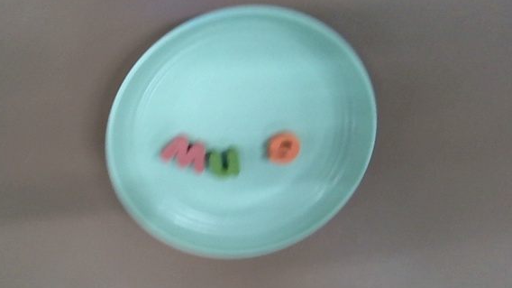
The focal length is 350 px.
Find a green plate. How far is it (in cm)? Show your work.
Position in the image: (242, 69)
Endpoints: (106, 131), (376, 131)
Size in pixels = 376 - 106 = 270 px
Physical size ≈ 19.5 cm
Depth = focal length × physical size / size in pixels = 350 × 19.5 / 270 = 25.3 cm
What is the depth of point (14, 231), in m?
0.298
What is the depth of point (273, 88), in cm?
25.6
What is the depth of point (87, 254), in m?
0.321
